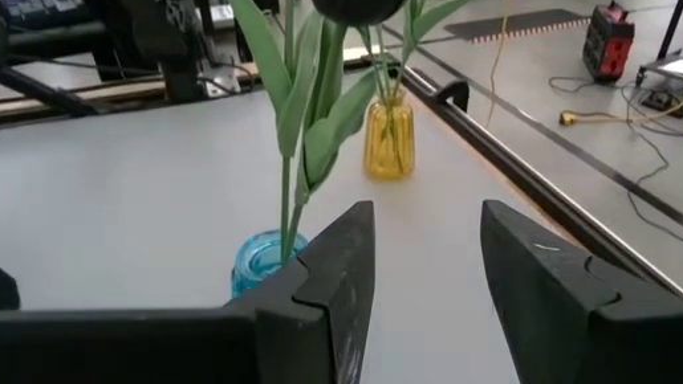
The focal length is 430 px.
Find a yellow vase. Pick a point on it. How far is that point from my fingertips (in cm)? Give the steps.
Where the fingertips would meet: at (431, 223), depth ≈ 10.9 cm
Yellow vase: at (389, 139), depth ≈ 53.2 cm
Ahead = object depth - fingertip depth = 53.2 - 10.9 = 42.3 cm
Right of the fingertips ≈ -1.1 cm
Down from the fingertips ≈ -3.0 cm
Straight-line distance = √(ahead² + right² + down²) = √(42.3² + (-1.1)² + (-3.0)²) = 42.4 cm
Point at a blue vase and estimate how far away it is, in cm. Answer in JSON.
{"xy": [256, 260], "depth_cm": 27.2}
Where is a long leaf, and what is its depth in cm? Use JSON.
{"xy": [251, 20], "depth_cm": 23.6}
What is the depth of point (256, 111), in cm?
69.4
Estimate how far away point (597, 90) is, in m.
3.22
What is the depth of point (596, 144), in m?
2.53
